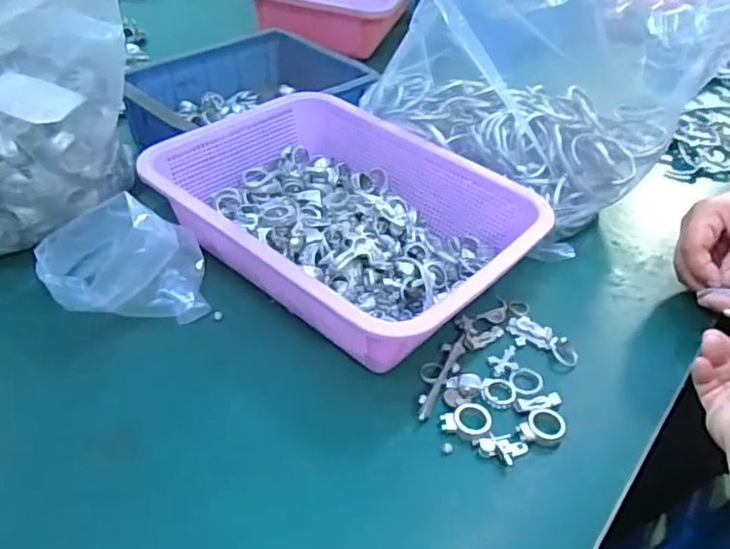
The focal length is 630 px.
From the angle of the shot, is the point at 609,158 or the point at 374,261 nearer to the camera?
the point at 374,261

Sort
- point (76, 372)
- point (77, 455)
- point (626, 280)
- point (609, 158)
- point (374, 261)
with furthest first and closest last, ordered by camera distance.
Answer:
point (609, 158) → point (626, 280) → point (374, 261) → point (76, 372) → point (77, 455)

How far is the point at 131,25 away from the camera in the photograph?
2.781 feet

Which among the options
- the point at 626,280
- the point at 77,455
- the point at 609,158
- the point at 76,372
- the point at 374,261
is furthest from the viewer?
the point at 609,158

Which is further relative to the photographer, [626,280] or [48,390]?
[626,280]

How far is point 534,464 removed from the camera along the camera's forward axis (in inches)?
16.55

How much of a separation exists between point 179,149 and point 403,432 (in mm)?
315

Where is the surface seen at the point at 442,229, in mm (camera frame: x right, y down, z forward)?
(72, -42, 582)

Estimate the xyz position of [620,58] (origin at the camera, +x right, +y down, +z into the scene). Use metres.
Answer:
(0.269, -0.227, 0.661)

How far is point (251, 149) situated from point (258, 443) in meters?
0.297

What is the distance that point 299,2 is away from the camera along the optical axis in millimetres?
858

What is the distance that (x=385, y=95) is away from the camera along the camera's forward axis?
68.7cm

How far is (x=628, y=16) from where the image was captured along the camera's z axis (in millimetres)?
631

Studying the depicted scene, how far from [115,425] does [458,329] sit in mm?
264

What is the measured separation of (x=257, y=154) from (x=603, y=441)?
1.290ft

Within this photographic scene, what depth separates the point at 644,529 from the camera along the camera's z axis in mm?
1033

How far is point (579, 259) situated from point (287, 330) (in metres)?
0.286

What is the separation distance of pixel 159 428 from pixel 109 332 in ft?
0.330

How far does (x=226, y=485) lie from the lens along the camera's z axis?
39.5 cm

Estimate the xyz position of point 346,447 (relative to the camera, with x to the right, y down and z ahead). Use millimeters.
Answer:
(-13, 115, 420)

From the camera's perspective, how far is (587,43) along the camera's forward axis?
2.181 ft

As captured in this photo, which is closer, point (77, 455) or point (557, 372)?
point (77, 455)

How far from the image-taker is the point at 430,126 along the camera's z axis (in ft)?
1.910
